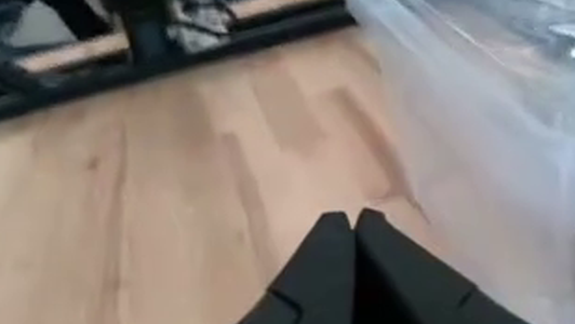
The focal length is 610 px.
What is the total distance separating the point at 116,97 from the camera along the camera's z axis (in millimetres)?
665

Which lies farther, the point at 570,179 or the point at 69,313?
the point at 69,313

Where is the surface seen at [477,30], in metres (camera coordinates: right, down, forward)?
(0.092, -0.064, 0.289)

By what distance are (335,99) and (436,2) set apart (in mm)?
241

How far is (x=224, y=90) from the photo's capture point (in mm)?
629

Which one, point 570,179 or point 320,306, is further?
point 570,179

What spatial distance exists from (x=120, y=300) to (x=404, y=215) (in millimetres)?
201

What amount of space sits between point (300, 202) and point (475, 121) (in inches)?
8.75

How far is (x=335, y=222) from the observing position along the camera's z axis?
0.100 meters

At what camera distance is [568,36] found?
0.257 m

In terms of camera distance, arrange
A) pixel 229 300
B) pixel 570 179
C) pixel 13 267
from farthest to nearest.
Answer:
pixel 13 267, pixel 229 300, pixel 570 179

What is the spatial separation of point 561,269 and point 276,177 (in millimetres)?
280

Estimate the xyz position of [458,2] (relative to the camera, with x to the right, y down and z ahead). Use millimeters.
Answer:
(92, -86, 320)

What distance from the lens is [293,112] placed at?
0.567 meters

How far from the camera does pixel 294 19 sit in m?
0.714

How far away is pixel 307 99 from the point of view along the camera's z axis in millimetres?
582

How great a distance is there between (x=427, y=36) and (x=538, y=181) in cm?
11.1

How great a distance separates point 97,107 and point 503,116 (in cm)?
52.2

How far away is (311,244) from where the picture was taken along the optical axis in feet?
0.295

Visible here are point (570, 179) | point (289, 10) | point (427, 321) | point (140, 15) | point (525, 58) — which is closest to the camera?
point (427, 321)

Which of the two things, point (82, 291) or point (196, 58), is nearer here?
point (82, 291)

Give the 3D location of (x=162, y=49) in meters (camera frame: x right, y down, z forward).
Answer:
(-0.141, -0.128, 0.683)

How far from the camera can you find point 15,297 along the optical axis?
0.427m
